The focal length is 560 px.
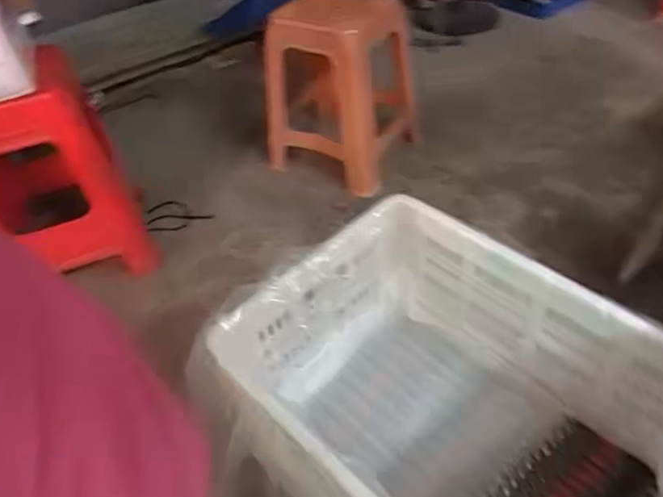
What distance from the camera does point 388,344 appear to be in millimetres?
800

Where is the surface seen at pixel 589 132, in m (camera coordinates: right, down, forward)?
(0.834, -0.374, 1.745)

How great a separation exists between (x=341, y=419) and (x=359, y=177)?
2.894 ft

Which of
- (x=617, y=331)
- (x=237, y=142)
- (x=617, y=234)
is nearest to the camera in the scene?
(x=617, y=331)

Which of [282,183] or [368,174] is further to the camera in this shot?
[282,183]

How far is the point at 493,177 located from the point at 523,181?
0.280 feet

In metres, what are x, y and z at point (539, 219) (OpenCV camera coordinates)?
(0.575, -0.080, 1.506)

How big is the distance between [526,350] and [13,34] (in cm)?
112.4

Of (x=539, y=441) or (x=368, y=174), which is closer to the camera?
(x=539, y=441)

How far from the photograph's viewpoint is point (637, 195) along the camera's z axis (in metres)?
1.459

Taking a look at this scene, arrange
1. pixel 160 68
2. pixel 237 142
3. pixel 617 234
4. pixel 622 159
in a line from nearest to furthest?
pixel 617 234, pixel 622 159, pixel 237 142, pixel 160 68

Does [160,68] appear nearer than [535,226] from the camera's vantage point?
No

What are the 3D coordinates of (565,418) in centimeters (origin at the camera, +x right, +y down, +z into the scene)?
(31.4, 22.6, 73.9)

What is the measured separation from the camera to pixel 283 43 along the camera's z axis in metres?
1.375

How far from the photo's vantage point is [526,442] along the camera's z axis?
710 mm

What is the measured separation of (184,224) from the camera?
1550 millimetres

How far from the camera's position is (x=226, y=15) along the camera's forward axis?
6.975 ft

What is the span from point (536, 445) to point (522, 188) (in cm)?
95.9

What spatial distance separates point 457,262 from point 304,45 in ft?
2.780

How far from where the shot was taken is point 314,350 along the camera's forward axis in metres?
0.776

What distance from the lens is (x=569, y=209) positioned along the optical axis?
1.476m

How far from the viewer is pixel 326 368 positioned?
31.35 inches

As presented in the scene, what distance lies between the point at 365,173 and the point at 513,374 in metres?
0.858
